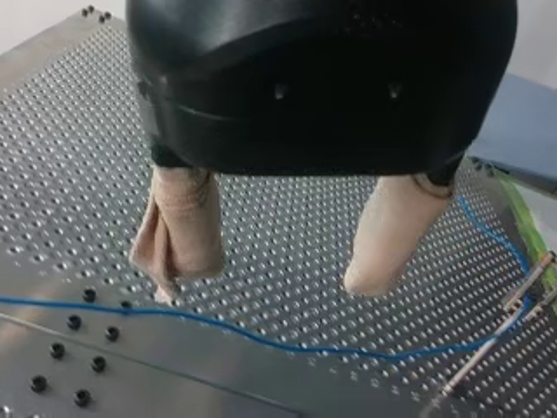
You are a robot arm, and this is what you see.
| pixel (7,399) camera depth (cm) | 33.2 |
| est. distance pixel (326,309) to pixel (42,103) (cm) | 41.5 |
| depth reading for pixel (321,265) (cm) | 58.0 |
